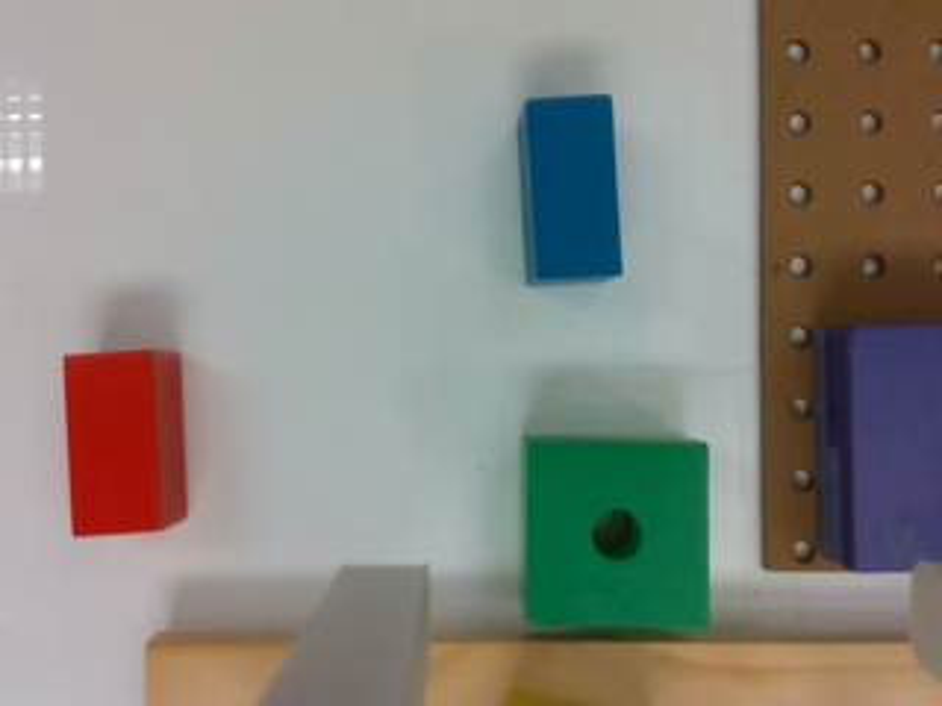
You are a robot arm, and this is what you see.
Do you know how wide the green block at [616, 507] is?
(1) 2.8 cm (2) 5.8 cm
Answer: (2) 5.8 cm
